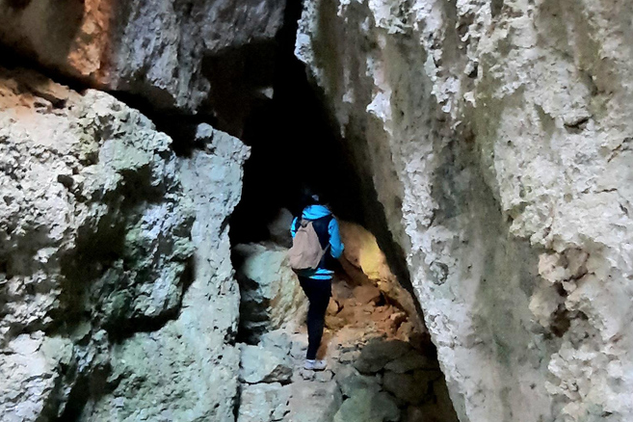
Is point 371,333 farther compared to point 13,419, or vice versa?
point 371,333

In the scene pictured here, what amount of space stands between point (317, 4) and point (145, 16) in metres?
0.99

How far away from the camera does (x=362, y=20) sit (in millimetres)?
2211

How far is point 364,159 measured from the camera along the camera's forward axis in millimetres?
3127

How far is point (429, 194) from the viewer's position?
181 cm

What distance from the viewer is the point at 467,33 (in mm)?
1392

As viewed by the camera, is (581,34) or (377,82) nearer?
(581,34)

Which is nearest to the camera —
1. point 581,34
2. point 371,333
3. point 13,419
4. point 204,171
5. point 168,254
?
point 581,34

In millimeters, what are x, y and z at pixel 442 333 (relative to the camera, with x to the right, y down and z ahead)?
(431, 420, 1732)

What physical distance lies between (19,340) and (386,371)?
7.32 ft

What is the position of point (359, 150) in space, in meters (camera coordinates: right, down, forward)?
(0.27, -0.38, 3.18)

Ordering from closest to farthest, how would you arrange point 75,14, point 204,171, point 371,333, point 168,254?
point 75,14 → point 168,254 → point 204,171 → point 371,333

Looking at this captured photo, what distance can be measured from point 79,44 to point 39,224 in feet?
2.89

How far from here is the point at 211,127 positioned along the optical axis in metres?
3.23

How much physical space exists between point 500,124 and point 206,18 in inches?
89.9

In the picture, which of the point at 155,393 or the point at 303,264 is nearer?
the point at 155,393

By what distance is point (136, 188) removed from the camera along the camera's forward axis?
2.49 m

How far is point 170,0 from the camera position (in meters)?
2.75

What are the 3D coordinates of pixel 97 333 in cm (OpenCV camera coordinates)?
(-101, 57, 233)

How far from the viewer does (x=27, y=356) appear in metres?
1.96

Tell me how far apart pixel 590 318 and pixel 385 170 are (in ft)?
4.60

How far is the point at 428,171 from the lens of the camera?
181 centimetres

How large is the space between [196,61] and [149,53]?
0.41 meters
